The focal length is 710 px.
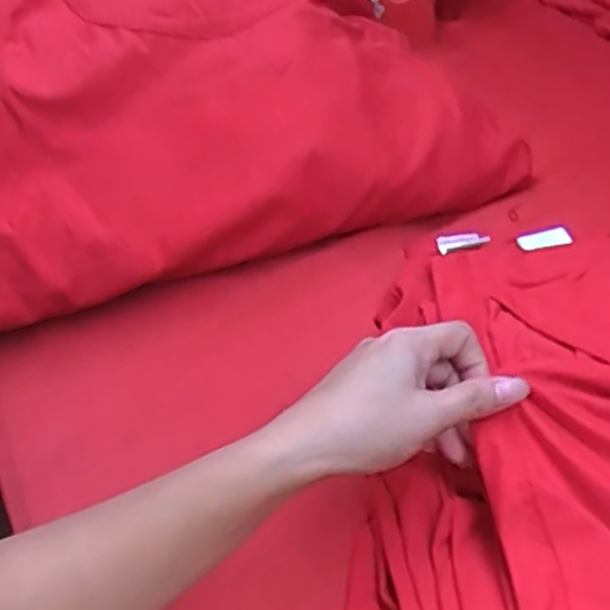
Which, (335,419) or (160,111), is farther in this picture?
(160,111)

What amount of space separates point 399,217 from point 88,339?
0.849ft

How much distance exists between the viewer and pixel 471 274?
509 mm

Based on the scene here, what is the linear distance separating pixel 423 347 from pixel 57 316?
0.928 ft

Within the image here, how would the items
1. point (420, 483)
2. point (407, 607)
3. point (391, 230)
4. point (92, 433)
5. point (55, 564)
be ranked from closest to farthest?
point (55, 564), point (407, 607), point (420, 483), point (92, 433), point (391, 230)

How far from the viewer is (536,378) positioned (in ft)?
1.245

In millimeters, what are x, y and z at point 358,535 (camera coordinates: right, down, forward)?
(32, 139, 431)

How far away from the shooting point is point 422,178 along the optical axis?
0.561 m

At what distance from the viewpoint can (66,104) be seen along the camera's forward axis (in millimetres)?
533

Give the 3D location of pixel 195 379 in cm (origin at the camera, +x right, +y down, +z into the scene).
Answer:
(-8.3, 5.7, 53.5)

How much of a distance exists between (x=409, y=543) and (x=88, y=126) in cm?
37.5

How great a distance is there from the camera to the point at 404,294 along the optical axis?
20.13 inches

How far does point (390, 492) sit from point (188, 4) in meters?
0.406

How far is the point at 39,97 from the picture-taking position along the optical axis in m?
0.531

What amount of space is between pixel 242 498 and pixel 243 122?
310 millimetres

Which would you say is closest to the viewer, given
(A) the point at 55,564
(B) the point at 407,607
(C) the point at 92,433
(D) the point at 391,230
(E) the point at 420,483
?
(A) the point at 55,564

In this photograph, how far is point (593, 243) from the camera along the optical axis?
518 mm

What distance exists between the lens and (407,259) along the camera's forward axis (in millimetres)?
547

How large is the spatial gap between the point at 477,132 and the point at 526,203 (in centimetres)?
7.1

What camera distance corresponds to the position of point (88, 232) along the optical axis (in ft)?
1.677

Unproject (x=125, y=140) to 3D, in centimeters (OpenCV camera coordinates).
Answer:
(-13.6, -12.4, 53.0)

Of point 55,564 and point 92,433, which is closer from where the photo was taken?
point 55,564

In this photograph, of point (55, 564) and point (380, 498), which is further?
point (380, 498)
